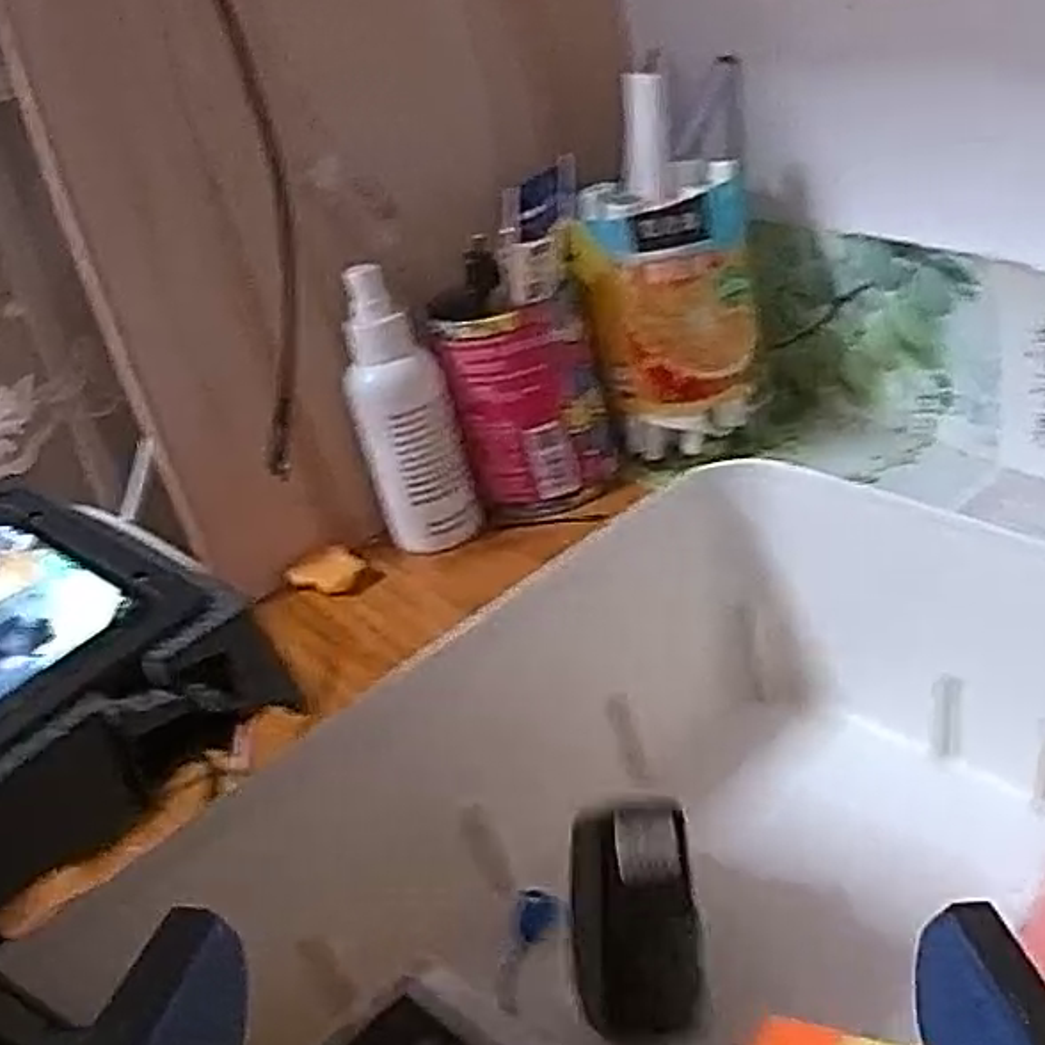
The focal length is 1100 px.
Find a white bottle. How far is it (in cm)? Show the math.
Position in the image: (395, 390)
Endpoints: (358, 265), (443, 550)
Size in the image = sqrt((443 - 358)^2 + (550 - 265)^2) = 297 px
Actual size: about 13.8 cm
Distance from the camera = focal length * actual size / size in the image = 1100 * 13.8 / 297 = 51.1 cm
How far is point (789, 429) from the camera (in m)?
0.539
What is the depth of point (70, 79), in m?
0.367
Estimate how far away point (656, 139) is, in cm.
44.9
